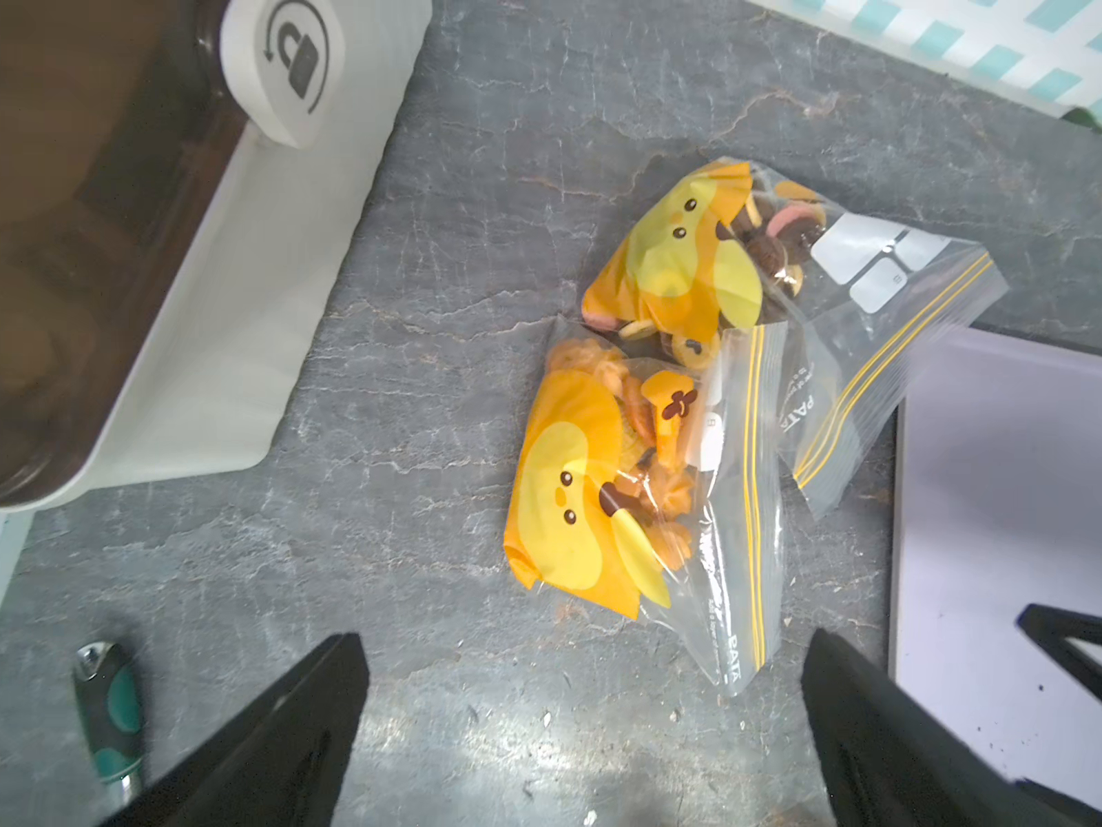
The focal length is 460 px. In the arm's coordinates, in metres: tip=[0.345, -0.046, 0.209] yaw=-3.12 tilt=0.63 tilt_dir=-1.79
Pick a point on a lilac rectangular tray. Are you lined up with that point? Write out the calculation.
Lilac rectangular tray: at (1053, 466)
Going straight down, the gripper lands at: (530, 543)
Offset right in the picture ≈ 0.393 m
Offset up in the picture ≈ 0.037 m
Picture right, in the arm's axes = (cos(yaw), sin(yaw)) = (cos(-3.12), sin(-3.12)) = (-1.000, -0.022)
Picture up, in the arm's axes = (-sin(yaw), cos(yaw)) = (0.022, -1.000)
Move = offset right × picture right + offset up × picture up = 0.393 × (-1.000, -0.022) + 0.037 × (0.022, -1.000) = (-0.392, -0.046) m
Goal = tip + move = (0.345, -0.046) + (-0.392, -0.046) = (-0.047, -0.092) m
Length of the move = √((-0.392)² + (-0.046)²) = 0.395 m
Lined up (within 0.02 m)? 0.395 ≥ 0.02, so no
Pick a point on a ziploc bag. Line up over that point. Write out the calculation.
Ziploc bag: at (645, 504)
Going straight down, the gripper lands at: (530, 543)
Offset right in the picture ≈ 0.058 m
Offset up in the picture ≈ 0.021 m
Picture right, in the arm's axes = (cos(yaw), sin(yaw)) = (cos(-3.12), sin(-3.12)) = (-1.000, -0.022)
Picture up, in the arm's axes = (-sin(yaw), cos(yaw)) = (0.022, -1.000)
Move = offset right × picture right + offset up × picture up = 0.058 × (-1.000, -0.022) + 0.021 × (0.022, -1.000) = (-0.058, -0.022) m
Goal = tip + move = (0.345, -0.046) + (-0.058, -0.022) = (0.287, -0.068) m
Length of the move = √((-0.058)² + (-0.022)²) = 0.062 m
Lined up before the move (within 0.02 m)? 0.062 ≥ 0.02, so no
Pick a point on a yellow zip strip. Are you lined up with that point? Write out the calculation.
Yellow zip strip: at (828, 426)
Going straight down, the gripper lands at: (530, 543)
Offset right in the picture ≈ 0.154 m
Offset up in the picture ≈ 0.058 m
Picture right, in the arm's axes = (cos(yaw), sin(yaw)) = (cos(-3.12), sin(-3.12)) = (-1.000, -0.022)
Picture up, in the arm's axes = (-sin(yaw), cos(yaw)) = (0.022, -1.000)
Move = offset right × picture right + offset up × picture up = 0.154 × (-1.000, -0.022) + 0.058 × (0.022, -1.000) = (-0.153, -0.061) m
Goal = tip + move = (0.345, -0.046) + (-0.153, -0.061) = (0.192, -0.107) m
Length of the move = √((-0.153)² + (-0.061)²) = 0.165 m
Lined up (within 0.02 m)? 0.165 ≥ 0.02, so no
